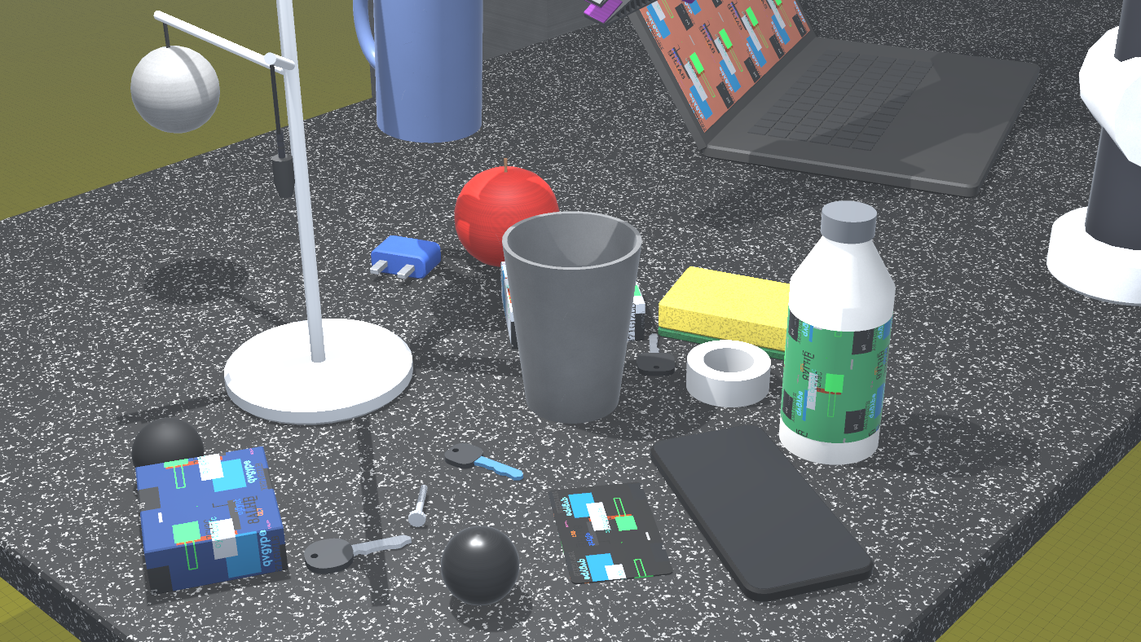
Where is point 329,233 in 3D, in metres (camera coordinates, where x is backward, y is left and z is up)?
(-1.151, 0.189, 0.069)

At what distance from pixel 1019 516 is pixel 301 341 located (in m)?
0.461

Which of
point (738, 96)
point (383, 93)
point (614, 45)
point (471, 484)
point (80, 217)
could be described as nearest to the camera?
point (471, 484)

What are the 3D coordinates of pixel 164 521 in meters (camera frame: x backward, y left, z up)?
(-0.764, 0.211, -0.104)

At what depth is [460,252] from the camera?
1.120 m

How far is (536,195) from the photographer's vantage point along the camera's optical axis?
1061 millimetres

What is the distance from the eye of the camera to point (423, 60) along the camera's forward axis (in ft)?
2.933

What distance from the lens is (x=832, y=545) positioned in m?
0.777

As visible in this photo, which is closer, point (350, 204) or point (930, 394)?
point (930, 394)

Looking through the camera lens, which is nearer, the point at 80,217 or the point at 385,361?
the point at 385,361

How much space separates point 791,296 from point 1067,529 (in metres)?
1.209

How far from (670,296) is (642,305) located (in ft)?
0.082

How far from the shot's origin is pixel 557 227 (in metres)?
0.911

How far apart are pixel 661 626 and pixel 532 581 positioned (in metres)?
0.075

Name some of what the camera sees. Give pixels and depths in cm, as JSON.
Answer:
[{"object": "box", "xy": [209, 520], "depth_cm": 76.5}]

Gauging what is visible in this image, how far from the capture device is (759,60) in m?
1.430

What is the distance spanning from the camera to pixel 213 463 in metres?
0.813

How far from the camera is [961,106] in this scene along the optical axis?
1.371 metres
